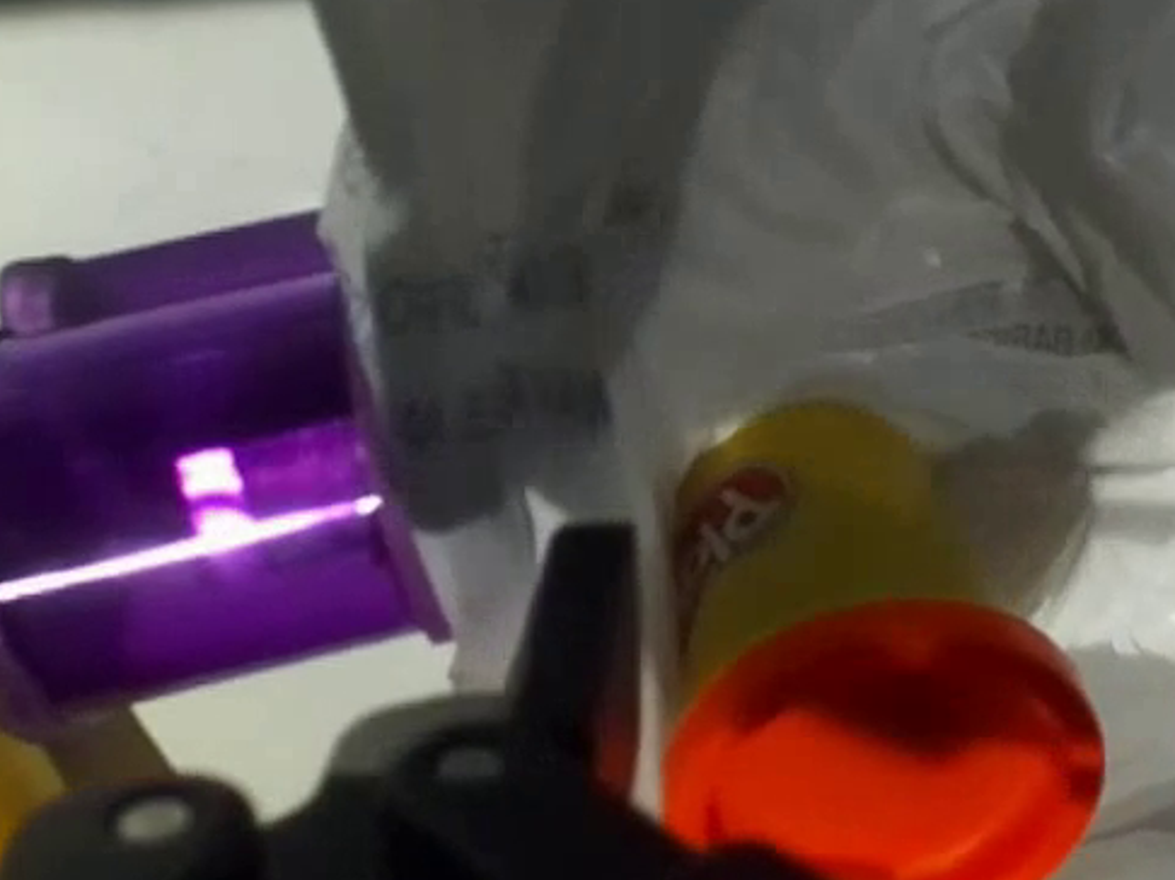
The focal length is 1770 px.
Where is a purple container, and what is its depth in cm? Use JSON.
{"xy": [175, 450], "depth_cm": 18.6}
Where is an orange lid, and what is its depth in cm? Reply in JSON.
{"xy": [895, 767], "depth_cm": 20.0}
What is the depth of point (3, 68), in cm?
19.7
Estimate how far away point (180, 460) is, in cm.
18.6
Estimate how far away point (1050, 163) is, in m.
0.223
